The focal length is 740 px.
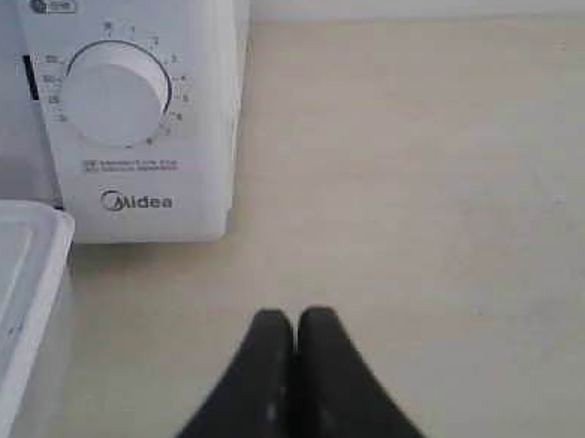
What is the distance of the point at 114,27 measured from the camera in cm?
31.2

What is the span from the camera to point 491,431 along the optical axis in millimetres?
319

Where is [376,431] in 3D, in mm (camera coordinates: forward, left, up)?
(83, -9, -23)

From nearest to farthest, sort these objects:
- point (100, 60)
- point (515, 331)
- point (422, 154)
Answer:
point (100, 60)
point (515, 331)
point (422, 154)

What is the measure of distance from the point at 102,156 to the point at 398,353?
0.170 m

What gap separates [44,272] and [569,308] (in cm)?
25.1

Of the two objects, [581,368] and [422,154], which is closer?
[581,368]

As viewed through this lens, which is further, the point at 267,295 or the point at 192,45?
the point at 267,295

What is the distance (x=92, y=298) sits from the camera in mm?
386

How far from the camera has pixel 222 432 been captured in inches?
3.23

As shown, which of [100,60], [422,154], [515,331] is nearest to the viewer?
[100,60]

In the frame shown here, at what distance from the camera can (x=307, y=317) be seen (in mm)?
116

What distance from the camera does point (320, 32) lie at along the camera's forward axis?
64.8 centimetres

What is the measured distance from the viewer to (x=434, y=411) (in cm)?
32.7

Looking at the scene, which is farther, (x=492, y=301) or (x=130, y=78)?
(x=492, y=301)

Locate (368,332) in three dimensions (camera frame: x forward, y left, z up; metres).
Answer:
(0.363, -0.037, -0.055)

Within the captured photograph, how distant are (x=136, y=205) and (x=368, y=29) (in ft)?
1.155

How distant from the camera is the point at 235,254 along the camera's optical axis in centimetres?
41.1

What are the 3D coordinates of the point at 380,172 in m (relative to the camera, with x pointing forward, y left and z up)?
(0.472, -0.057, 0.030)

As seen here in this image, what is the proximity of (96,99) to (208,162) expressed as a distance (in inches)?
2.63

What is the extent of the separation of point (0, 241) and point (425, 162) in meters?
0.267

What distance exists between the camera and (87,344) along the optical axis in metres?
0.362

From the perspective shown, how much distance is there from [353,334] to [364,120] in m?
0.207
